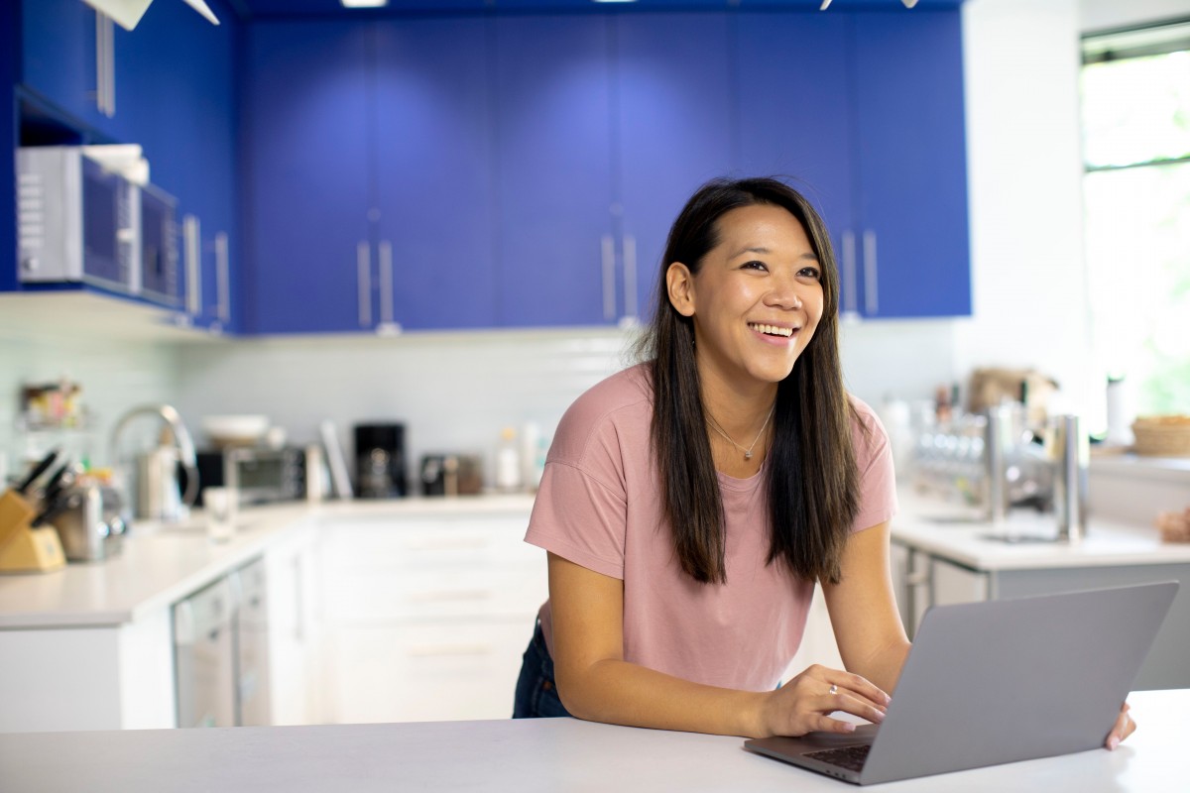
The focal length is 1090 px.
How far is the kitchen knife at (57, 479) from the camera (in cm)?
251.0
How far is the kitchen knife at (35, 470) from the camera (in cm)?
255.1
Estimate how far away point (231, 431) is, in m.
4.191
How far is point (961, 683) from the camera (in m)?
0.983
